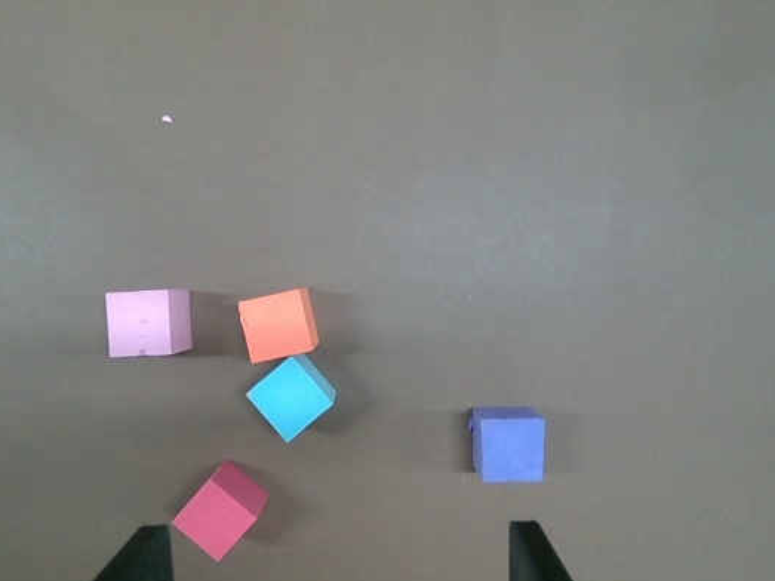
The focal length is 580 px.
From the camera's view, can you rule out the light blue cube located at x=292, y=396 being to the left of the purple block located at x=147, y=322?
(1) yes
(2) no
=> 1
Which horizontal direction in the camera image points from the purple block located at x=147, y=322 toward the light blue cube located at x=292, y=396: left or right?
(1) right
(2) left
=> 1
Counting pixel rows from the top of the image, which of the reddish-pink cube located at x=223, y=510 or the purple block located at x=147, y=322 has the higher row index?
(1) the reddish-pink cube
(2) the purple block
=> 1
